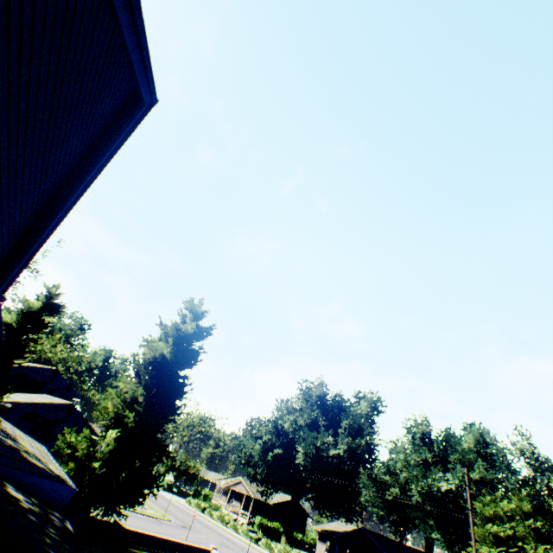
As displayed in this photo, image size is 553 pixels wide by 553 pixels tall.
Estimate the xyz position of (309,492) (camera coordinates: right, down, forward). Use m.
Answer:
(4.55, 29.58, 37.78)

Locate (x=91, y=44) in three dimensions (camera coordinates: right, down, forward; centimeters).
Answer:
(-282, -353, 421)

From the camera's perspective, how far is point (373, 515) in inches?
2149

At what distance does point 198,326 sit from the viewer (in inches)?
891

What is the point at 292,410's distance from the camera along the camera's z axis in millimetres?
49000

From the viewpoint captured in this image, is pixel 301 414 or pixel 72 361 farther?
pixel 72 361

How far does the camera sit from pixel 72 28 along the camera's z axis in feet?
12.1

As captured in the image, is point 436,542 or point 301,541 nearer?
point 301,541

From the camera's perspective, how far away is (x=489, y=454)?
47.5 metres

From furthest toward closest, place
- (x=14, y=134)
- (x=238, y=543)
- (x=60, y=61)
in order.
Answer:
(x=238, y=543)
(x=14, y=134)
(x=60, y=61)

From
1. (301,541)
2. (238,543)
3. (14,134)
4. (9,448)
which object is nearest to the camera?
(14,134)

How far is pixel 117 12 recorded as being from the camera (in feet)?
11.4

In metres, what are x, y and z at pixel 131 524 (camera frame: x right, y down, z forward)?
(-12.07, 20.65, 23.06)

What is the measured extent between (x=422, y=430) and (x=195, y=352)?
53.4m

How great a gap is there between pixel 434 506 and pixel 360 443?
1936 cm

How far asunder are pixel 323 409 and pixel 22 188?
45.4 m

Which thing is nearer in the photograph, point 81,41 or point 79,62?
point 81,41

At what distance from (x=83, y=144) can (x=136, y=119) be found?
4.55ft

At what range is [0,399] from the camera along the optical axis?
27406 mm

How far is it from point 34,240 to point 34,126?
13.2ft

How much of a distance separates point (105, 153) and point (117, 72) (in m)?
2.07

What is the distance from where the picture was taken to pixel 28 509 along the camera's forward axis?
559cm

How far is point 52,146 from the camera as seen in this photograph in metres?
5.40
